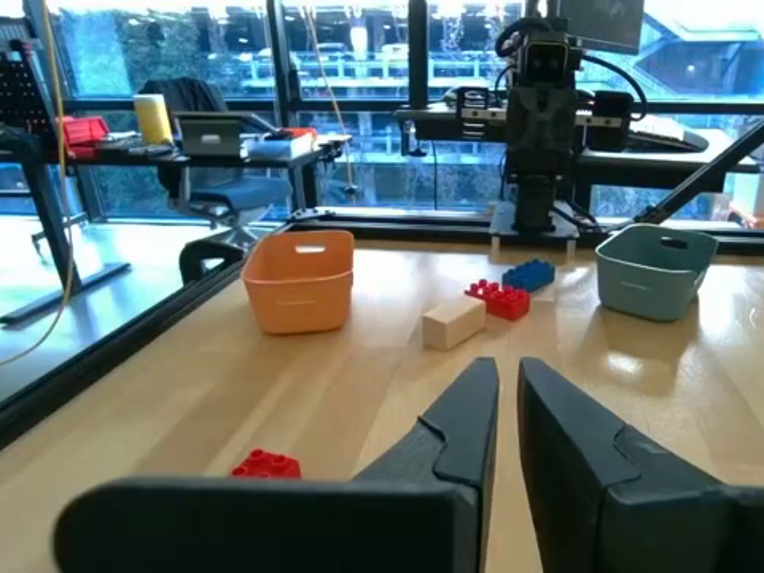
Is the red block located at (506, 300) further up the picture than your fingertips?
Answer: yes
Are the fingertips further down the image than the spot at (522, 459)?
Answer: no
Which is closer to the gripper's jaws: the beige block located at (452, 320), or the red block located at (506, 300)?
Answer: beige block
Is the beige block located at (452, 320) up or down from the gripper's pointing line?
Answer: down
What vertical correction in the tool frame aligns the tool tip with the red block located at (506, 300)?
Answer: down by 13.8 cm
